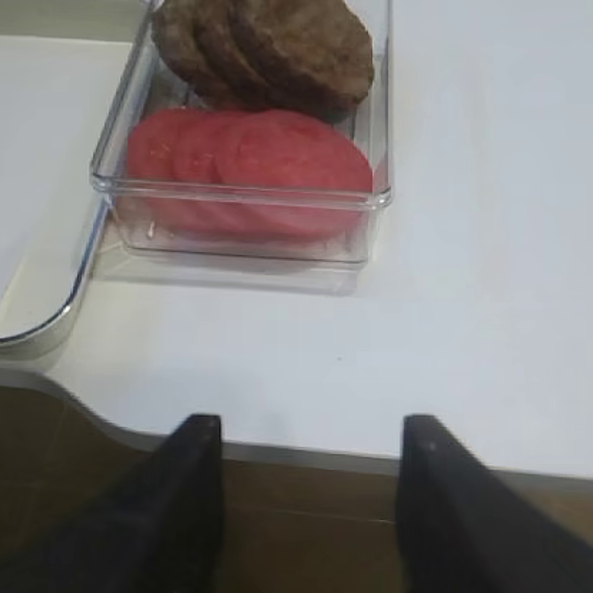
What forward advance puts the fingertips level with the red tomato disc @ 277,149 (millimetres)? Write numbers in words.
two hundred thirty-seven millimetres
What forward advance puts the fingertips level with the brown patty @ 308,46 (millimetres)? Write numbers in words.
two hundred seventy-two millimetres
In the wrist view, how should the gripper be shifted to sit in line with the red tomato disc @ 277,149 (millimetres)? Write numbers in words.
left by sixteen millimetres, up by twenty-two millimetres
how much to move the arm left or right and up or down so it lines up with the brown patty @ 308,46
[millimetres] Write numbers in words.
left by one millimetre, up by sixty-seven millimetres
